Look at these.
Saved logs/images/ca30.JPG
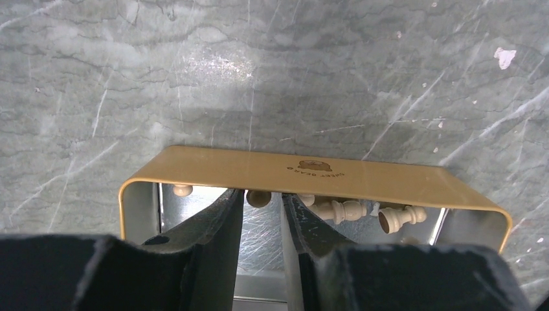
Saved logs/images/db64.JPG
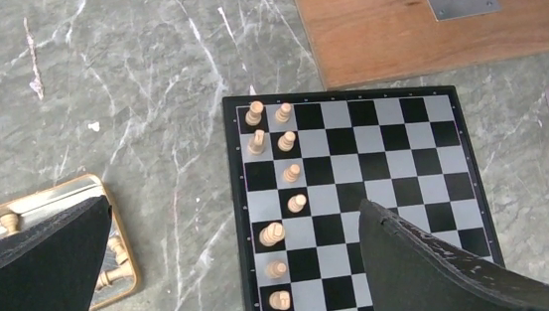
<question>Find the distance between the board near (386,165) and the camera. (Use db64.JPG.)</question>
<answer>0.481 metres.</answer>
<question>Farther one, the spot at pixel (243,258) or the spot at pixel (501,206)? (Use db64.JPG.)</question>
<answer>The spot at pixel (501,206).</answer>
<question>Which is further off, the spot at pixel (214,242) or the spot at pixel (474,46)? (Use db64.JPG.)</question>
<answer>The spot at pixel (474,46).</answer>
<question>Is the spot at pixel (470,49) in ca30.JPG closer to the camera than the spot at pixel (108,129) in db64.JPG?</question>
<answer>Yes.</answer>
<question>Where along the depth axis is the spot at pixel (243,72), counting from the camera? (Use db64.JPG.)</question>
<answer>0.502 metres.</answer>
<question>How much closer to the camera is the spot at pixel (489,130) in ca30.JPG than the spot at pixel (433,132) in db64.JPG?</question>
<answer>0.335 metres.</answer>
